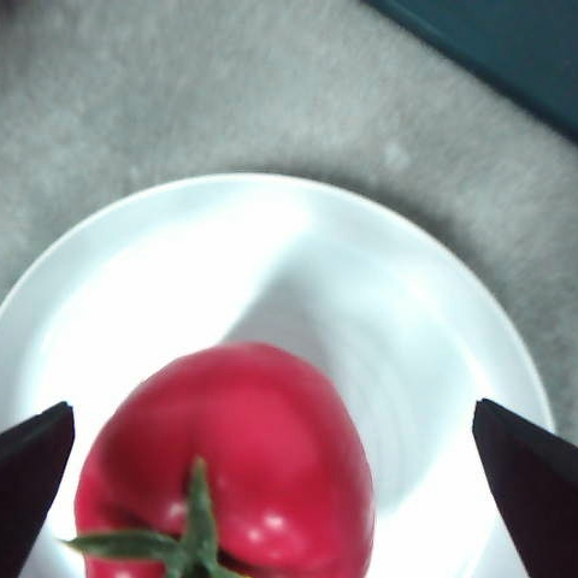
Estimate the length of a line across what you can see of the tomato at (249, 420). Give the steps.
Physical span ≈ 4.9 cm
Opposite edges: (218, 544), (268, 346)
Span in the image = sqrt((268 - 218)^2 + (544 - 346)^2) = 204 px
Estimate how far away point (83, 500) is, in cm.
11.5
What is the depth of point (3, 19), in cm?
19.7
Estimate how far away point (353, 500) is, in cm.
11.9
